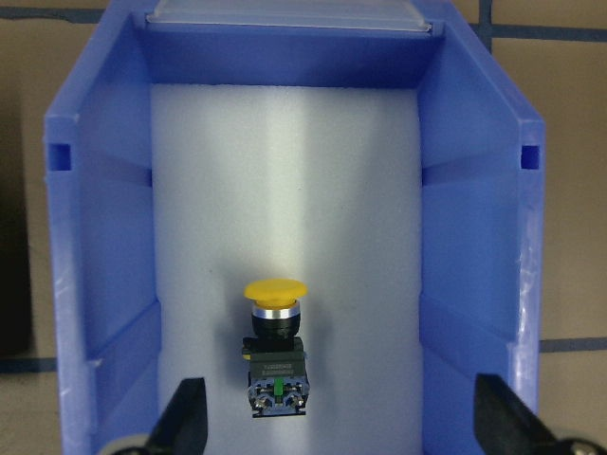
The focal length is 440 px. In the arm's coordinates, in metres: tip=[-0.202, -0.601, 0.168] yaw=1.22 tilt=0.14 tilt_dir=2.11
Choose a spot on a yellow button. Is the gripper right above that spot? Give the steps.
Yellow button: at (277, 293)
Spot straight below the gripper: (307, 319)
Offset right in the picture: about -0.021 m
Offset up in the picture: about 0.022 m
Picture right, in the arm's axes = (cos(yaw), sin(yaw)) = (cos(1.22), sin(1.22)) = (0.344, 0.939)
Picture up, in the arm's axes = (-sin(yaw), cos(yaw)) = (-0.939, 0.344)
Move = offset right * picture right + offset up * picture up = -0.021 * (0.344, 0.939) + 0.022 * (-0.939, 0.344) = (-0.028, -0.012) m
Target = tip + move = (-0.202, -0.601) + (-0.028, -0.012) = (-0.230, -0.613) m
Length of the move = sqrt((-0.028)^2 + (-0.012)^2) = 0.030 m
Lined up (within 0.02 m)? 0.030 >= 0.02, so no
